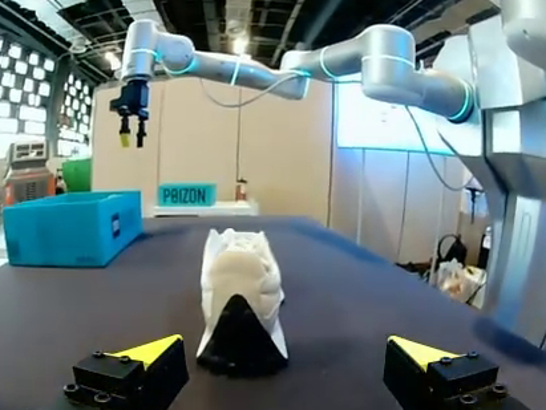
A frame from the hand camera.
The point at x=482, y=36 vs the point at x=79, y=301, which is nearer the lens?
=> point at x=79, y=301
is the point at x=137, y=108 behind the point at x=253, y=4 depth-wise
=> nope
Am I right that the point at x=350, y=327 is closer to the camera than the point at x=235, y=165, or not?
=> yep
